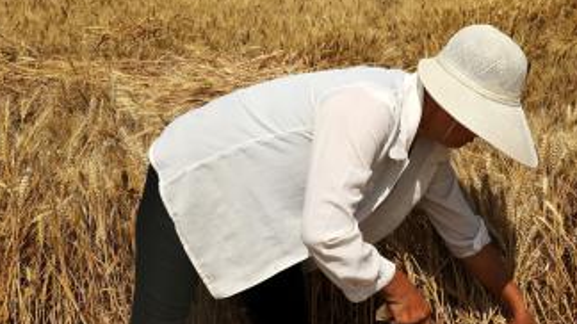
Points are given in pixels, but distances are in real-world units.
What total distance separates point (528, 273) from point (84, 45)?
4793 mm

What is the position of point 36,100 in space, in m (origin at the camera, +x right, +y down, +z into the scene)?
(-1.22, -0.30, 4.45)

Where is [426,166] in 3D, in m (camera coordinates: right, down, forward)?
(0.35, 0.01, 2.14)

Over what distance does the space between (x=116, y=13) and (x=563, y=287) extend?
6.71 m

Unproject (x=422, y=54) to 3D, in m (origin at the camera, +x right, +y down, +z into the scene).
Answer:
(0.96, -0.77, 6.14)

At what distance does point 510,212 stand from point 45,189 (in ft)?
4.57

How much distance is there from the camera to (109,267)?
103 inches

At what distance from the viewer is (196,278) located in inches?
92.7

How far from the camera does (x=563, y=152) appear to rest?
262 cm

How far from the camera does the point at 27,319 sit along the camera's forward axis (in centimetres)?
263

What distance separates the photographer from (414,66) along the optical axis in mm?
5743

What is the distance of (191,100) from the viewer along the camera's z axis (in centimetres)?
434

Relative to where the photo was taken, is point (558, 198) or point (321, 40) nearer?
point (558, 198)

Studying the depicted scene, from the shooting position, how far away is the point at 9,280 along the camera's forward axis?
8.65 feet

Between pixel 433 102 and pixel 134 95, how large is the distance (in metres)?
2.75

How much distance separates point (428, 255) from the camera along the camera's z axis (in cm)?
250

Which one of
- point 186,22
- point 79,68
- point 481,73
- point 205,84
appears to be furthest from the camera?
point 186,22

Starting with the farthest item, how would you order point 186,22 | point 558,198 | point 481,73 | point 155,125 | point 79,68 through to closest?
point 186,22
point 79,68
point 155,125
point 558,198
point 481,73

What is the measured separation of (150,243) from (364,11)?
238 inches

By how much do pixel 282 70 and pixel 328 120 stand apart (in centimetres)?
318

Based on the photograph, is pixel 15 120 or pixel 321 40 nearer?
pixel 15 120

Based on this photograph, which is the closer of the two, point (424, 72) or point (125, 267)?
point (424, 72)

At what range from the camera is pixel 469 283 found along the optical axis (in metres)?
2.47
